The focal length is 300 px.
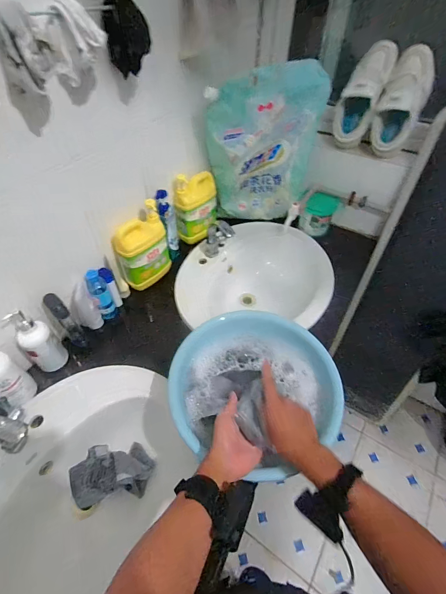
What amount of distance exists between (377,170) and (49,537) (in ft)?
4.103

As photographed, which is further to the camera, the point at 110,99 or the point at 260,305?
the point at 260,305

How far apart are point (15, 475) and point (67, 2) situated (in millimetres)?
838

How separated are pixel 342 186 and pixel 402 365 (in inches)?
32.44

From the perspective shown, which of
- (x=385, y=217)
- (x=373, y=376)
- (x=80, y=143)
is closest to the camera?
(x=80, y=143)

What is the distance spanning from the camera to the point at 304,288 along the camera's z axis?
1.035 meters

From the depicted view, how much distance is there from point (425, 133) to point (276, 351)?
708 millimetres

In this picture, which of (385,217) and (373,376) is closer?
(385,217)

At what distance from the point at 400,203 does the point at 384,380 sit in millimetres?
810

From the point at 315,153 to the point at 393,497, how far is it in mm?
1353

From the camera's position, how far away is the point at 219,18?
71.3 centimetres

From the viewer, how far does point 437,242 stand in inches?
40.37

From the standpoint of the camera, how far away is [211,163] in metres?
0.949

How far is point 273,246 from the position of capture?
1.010 metres

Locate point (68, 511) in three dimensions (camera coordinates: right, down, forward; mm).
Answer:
(-338, 468, 673)

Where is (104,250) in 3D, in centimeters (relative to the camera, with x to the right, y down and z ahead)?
(-31.3, -12.3, 78.6)

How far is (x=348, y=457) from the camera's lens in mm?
1320

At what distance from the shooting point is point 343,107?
34.12 inches

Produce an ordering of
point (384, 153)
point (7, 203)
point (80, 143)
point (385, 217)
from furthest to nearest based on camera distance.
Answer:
point (385, 217) > point (384, 153) > point (80, 143) > point (7, 203)

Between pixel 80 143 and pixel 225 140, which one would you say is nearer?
pixel 80 143

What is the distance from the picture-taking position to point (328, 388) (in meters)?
0.627

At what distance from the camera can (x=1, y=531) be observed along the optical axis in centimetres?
55.9

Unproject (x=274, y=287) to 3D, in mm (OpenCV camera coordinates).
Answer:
(177, -36, 1055)
